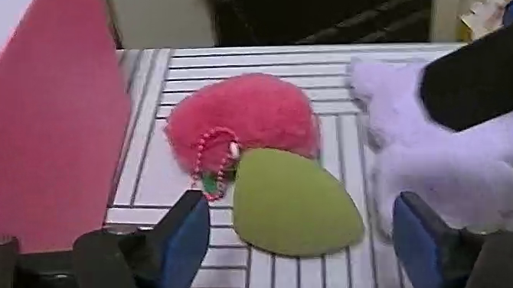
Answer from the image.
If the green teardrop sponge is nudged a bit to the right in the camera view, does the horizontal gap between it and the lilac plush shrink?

Yes.

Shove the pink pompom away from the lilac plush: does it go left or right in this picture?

Left.

